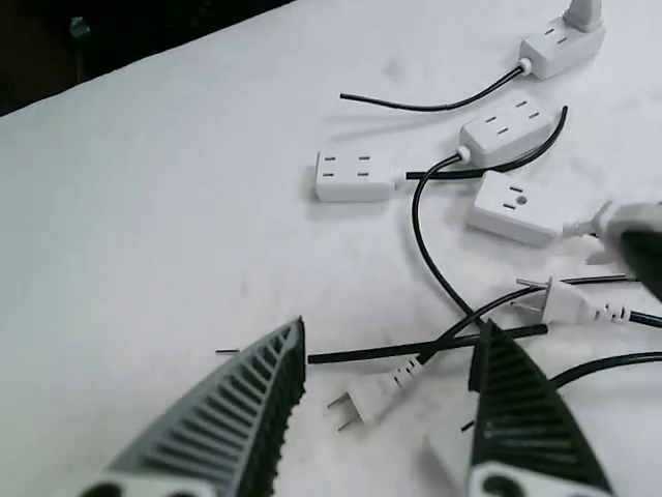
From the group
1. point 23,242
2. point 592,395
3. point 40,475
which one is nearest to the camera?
point 592,395

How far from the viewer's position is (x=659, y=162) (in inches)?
9.67

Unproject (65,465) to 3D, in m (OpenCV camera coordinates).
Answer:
(-0.129, 0.113, 0.238)

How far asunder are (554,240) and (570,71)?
0.11 m

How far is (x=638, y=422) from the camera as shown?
0.664ft

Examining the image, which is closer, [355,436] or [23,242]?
[355,436]

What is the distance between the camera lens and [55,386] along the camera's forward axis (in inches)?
10.10

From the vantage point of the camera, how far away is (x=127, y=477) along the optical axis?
0.08 meters

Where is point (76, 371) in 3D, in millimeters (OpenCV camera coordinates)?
(-133, 70, 258)

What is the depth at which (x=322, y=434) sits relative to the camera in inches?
8.69

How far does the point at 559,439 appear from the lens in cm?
8.6

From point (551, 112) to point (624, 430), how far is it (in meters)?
0.17

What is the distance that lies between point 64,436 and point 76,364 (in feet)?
0.12

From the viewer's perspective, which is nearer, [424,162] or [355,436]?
[355,436]

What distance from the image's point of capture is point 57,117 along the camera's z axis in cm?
32.9

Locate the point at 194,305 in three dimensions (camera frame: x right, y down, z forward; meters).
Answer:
(-0.068, 0.035, 0.258)

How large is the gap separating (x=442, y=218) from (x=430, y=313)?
52 mm

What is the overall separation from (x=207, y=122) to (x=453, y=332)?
0.649ft

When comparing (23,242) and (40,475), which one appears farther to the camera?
(23,242)

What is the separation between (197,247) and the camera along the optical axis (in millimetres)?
270

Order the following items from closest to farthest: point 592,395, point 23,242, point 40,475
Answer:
point 592,395 < point 40,475 < point 23,242

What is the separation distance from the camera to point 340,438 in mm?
219

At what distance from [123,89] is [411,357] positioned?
26.2cm
